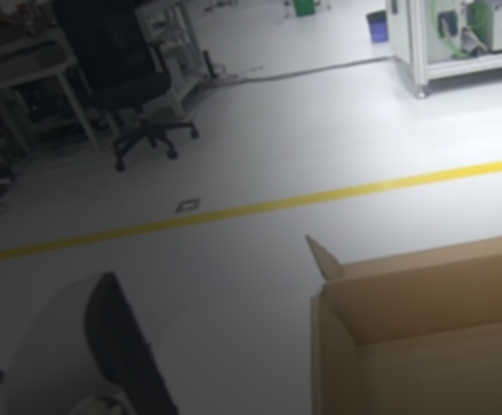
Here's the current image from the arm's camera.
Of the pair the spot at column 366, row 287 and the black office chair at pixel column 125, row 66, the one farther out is the black office chair at pixel column 125, row 66.
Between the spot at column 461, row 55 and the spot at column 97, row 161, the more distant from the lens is the spot at column 97, row 161.
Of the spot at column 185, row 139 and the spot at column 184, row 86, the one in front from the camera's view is the spot at column 185, row 139.
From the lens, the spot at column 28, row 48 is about 3.84 m away.
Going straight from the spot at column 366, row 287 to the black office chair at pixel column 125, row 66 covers 3.15 m.
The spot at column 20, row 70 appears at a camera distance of 3.54 m.
